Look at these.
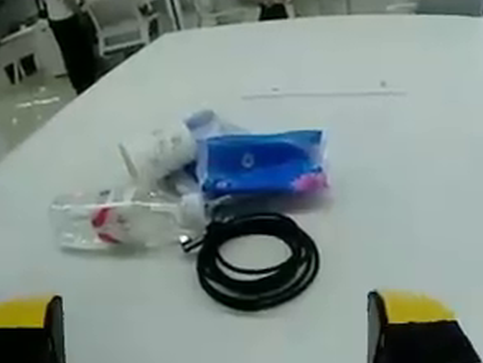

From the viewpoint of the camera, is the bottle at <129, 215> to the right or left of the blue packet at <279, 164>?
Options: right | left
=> left
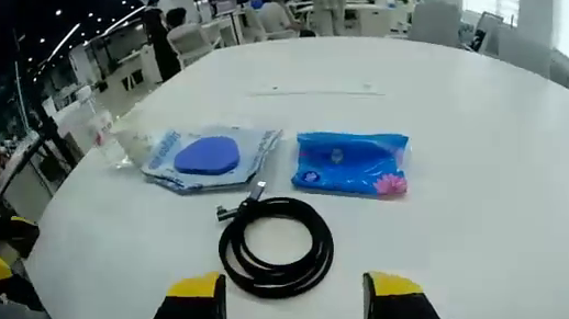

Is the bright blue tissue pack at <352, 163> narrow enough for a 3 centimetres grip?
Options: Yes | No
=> No
